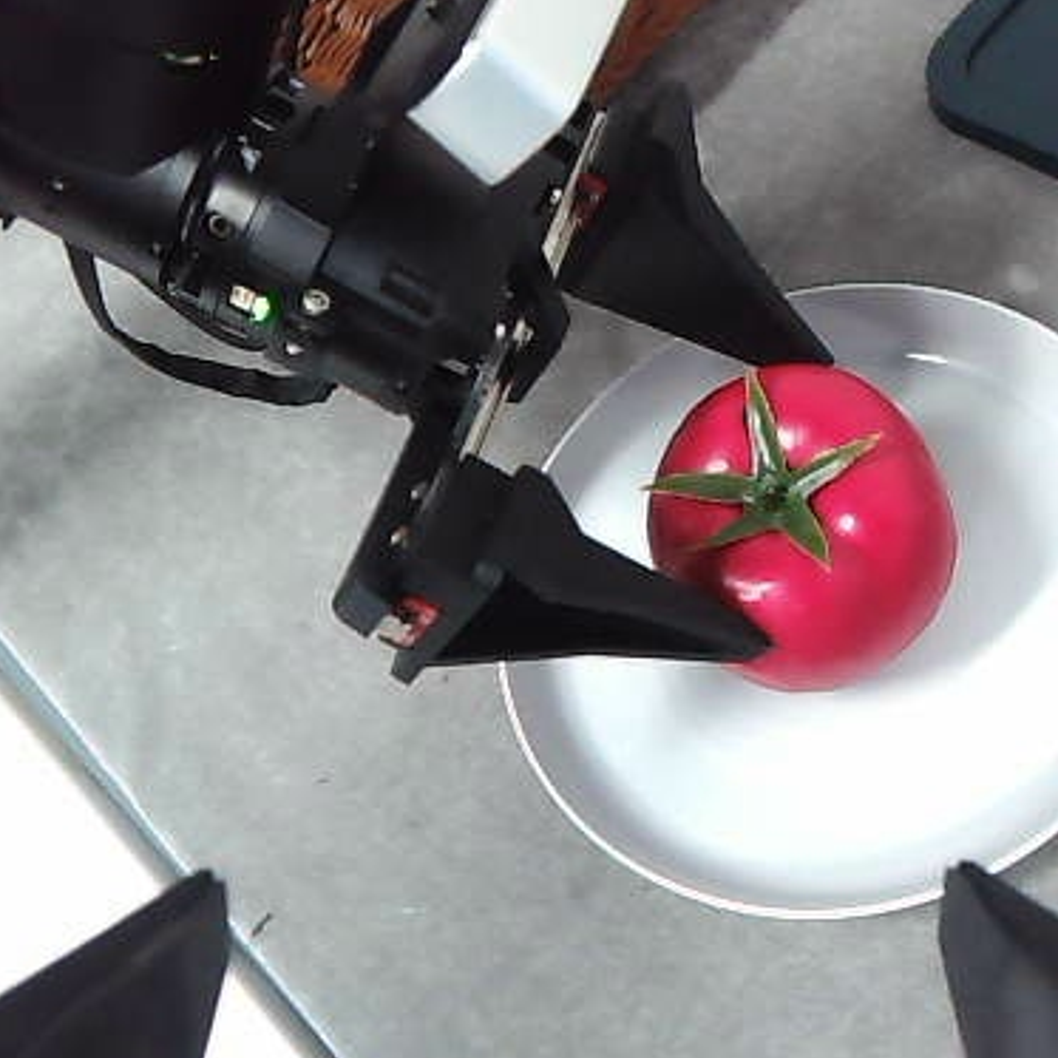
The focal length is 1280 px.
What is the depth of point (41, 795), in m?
0.433
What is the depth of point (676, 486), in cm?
30.3
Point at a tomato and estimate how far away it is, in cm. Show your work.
Location: (798, 497)
Edge pixels: (709, 398), (903, 647)
Span in pixels = √((903 - 709)² + (647 - 398)²) = 316 px
Actual span ≈ 7.6 cm
Distance = focal length · actual span / span in pixels = 1280 · 7.6 / 316 = 30.8 cm
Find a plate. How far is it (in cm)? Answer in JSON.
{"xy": [761, 801], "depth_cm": 34.1}
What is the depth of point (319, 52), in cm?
51.1
